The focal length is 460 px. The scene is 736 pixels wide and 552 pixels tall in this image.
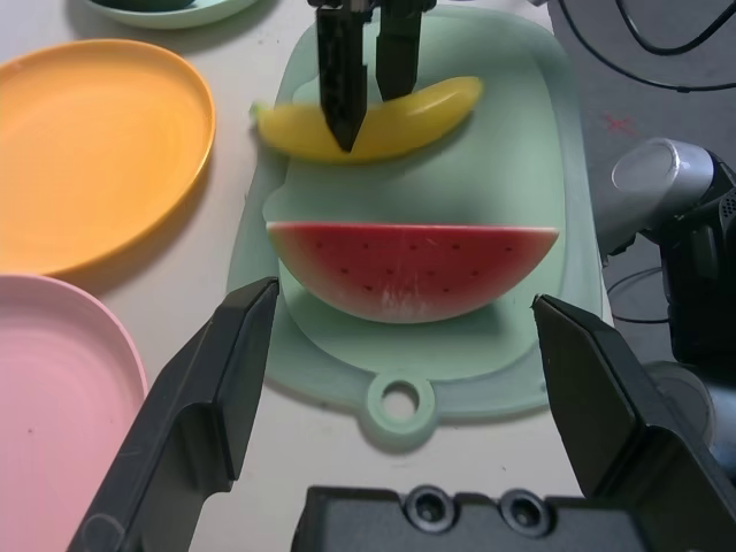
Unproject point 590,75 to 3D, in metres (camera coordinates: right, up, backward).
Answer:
(0.703, 0.644, -1.425)

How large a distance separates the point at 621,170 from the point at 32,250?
58.7 centimetres

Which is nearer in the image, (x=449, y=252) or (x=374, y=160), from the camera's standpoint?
(x=449, y=252)

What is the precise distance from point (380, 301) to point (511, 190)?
0.428 feet

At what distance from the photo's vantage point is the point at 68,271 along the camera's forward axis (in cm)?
26.3

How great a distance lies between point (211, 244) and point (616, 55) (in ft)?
5.342

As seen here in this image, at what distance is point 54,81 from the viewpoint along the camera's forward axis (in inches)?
13.44

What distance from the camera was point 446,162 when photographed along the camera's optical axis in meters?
0.305

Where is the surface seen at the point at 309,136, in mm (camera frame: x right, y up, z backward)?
(-37, 91, -288)

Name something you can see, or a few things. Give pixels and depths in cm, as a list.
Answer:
- watermelon [407,266]: 20.3 cm

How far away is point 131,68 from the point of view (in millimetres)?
346

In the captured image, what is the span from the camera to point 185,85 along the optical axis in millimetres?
336

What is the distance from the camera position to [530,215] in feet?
0.926

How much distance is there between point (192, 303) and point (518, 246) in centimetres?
18.6

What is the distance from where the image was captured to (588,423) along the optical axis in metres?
0.093

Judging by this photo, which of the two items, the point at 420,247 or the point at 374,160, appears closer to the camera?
the point at 420,247

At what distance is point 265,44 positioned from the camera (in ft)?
1.204

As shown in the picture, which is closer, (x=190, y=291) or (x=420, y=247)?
(x=420, y=247)
